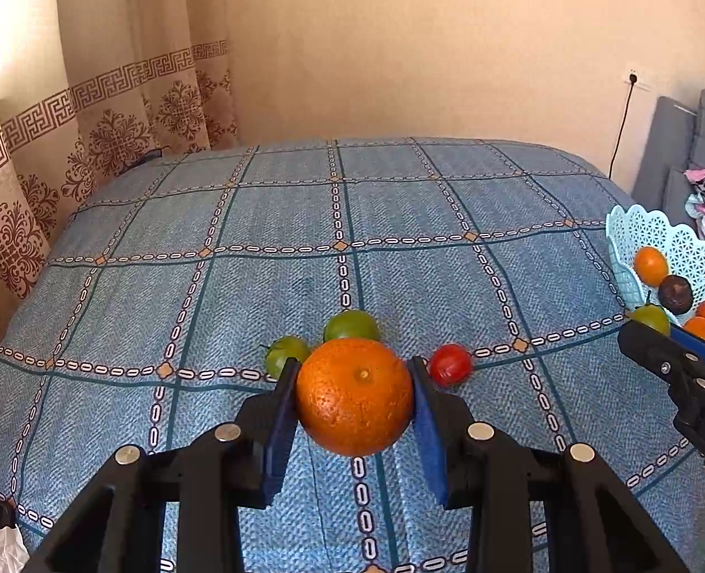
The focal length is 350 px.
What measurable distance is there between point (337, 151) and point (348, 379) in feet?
1.432

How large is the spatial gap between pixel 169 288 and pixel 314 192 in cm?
19.0

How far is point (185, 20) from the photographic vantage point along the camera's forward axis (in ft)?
1.653

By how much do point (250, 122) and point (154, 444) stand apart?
3.634ft

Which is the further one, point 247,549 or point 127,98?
point 127,98

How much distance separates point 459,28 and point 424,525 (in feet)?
3.913

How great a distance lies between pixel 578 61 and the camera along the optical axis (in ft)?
2.742

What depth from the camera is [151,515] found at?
5.5 cm

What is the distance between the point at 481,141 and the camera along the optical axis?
51.6cm

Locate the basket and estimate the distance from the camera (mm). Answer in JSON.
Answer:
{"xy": [631, 234], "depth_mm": 268}

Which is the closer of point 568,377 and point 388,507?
point 388,507

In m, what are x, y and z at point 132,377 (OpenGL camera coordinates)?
(-0.157, -0.066, -0.204)

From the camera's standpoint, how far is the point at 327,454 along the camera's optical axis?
7.00 inches

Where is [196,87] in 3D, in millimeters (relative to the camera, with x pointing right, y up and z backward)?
(-350, 443, -618)

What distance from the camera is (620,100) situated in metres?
0.903

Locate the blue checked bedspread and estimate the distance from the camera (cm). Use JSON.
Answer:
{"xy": [245, 301], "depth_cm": 25.8}

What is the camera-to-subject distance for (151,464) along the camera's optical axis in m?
0.066

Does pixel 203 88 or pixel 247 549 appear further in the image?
pixel 203 88

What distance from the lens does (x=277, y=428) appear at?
0.080 m
